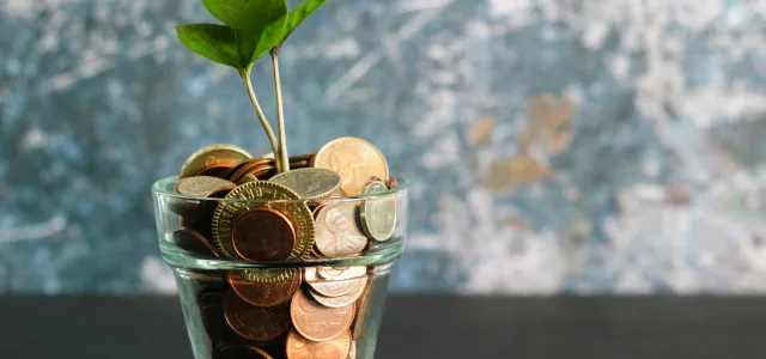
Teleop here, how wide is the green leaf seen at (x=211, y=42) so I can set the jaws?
Close to 9 millimeters.

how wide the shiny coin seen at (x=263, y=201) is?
I'd estimate 24 millimeters.

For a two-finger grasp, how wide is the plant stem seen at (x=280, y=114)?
roughly 2 millimeters

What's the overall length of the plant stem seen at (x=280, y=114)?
32 millimeters, roughly.

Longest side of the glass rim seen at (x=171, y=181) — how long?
About 67 millimeters.

